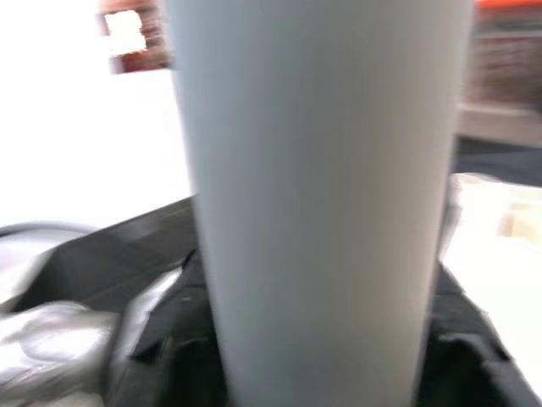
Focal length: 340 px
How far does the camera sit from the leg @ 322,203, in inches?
About 2.0 in.

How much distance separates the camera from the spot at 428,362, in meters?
About 0.061 m.

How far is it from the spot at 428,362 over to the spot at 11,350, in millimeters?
About 252 mm.

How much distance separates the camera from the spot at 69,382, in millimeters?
About 203 mm.

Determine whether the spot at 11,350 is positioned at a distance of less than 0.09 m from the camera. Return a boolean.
False

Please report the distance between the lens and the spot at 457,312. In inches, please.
About 2.5 in.

